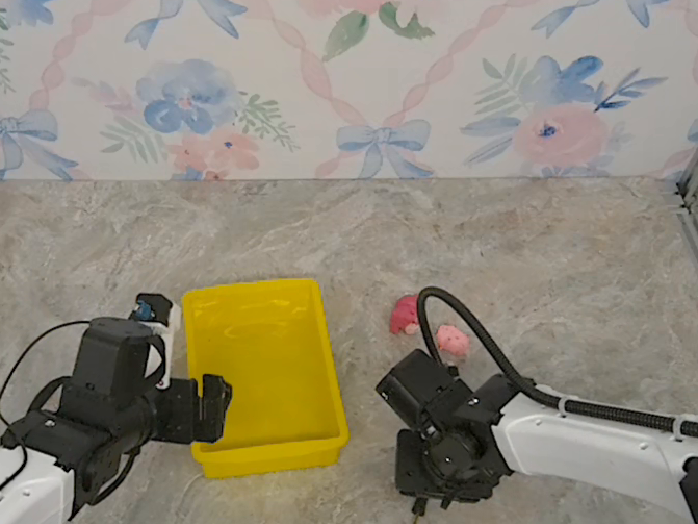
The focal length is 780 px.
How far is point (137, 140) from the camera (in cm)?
119.4
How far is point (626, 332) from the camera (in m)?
1.059
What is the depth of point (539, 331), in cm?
105.7
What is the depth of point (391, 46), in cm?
106.6
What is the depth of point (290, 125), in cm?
118.2
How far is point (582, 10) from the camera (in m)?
1.027
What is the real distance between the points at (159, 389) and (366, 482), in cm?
30.6
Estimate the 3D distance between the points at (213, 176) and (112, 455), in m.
0.678
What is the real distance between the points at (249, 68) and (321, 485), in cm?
57.6
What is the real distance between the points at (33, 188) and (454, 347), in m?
0.689
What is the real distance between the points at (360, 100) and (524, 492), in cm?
58.3
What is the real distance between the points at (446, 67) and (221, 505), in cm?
66.7
